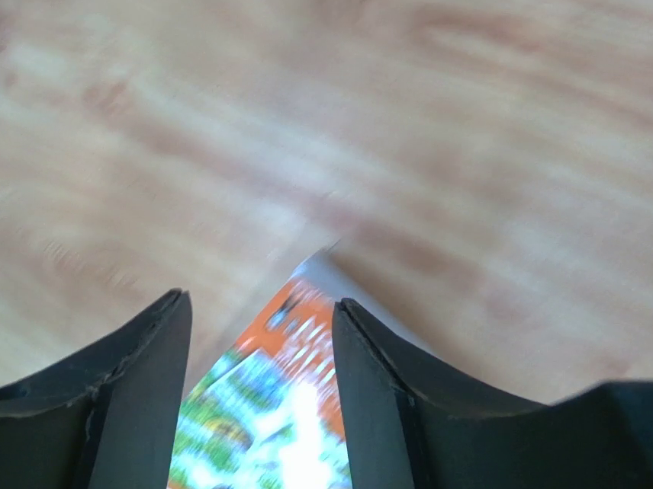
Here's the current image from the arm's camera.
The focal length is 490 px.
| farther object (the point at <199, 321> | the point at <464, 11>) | point at <199, 321> |
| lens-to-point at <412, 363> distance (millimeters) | 95 |
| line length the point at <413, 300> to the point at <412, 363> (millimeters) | 150 |
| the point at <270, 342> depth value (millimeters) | 224 |
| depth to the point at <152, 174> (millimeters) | 262 |
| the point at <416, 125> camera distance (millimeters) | 227 |
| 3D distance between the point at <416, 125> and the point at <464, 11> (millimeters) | 49 |
